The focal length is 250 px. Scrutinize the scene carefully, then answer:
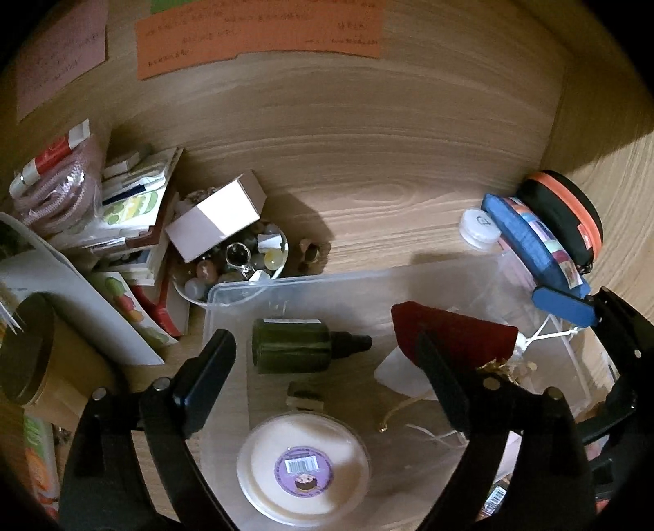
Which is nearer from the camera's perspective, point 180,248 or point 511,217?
point 180,248

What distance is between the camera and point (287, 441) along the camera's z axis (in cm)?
10.2

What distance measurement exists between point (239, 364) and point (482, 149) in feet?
1.19

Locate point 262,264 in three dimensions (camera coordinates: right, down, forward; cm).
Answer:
(-5.2, 0.0, 19.9)

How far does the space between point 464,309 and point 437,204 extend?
144 mm

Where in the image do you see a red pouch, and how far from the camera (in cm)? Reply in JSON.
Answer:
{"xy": [450, 331], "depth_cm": 13.2}

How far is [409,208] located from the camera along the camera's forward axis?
29.7 cm

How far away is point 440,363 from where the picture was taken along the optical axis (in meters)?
0.09

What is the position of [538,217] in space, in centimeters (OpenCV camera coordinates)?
(29.5, -6.5, 25.4)

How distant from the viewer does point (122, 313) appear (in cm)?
13.9

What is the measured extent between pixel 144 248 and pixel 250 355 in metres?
0.12

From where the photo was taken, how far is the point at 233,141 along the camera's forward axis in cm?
19.1

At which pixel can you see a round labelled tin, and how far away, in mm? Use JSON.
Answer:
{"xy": [303, 470], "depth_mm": 93}

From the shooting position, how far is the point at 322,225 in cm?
28.2

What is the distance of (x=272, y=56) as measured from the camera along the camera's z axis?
0.15m

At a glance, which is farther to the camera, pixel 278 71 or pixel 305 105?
pixel 305 105

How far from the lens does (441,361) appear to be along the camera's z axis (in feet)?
0.28

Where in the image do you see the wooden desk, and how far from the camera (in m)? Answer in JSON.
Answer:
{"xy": [368, 163], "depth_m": 0.242}

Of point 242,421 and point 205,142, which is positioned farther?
point 205,142

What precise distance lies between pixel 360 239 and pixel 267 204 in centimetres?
12.1
